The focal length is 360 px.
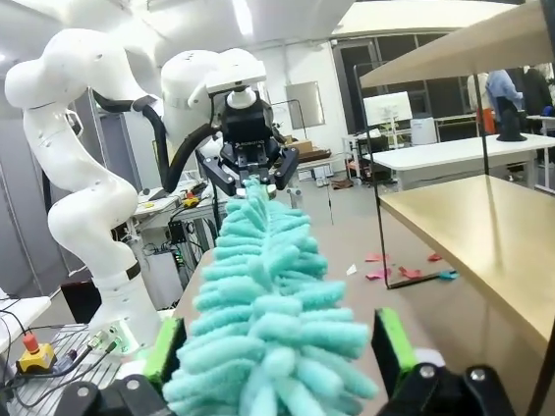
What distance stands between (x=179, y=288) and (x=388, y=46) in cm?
542.0

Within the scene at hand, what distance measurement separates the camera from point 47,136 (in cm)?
62.8

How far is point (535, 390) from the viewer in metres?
0.153

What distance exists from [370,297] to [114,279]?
53.7 cm

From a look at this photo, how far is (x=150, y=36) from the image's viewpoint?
151.21 inches

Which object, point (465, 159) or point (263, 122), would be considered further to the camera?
point (465, 159)

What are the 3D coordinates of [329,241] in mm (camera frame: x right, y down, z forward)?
(125, 81, 839)

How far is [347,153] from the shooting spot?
5.564 m

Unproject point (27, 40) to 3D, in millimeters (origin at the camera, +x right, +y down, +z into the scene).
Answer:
(-2478, -1716, 2624)

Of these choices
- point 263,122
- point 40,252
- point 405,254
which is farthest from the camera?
point 40,252

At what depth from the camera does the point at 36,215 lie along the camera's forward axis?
133.99 inches

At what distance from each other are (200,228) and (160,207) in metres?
0.334

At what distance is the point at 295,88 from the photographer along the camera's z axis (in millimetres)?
5625

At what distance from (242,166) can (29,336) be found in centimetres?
71.0

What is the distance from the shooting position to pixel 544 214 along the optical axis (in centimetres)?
31.5

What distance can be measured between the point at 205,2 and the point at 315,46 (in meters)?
2.727

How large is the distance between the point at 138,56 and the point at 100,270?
455.7 cm

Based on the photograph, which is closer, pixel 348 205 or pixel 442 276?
pixel 442 276

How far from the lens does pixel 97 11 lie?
2.708 metres

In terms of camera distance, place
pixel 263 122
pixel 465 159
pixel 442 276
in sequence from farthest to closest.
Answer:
1. pixel 465 159
2. pixel 442 276
3. pixel 263 122

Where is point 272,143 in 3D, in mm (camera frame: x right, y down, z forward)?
(-6, -87, 475)

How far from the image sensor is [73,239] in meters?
0.638

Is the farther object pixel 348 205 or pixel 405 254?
pixel 348 205
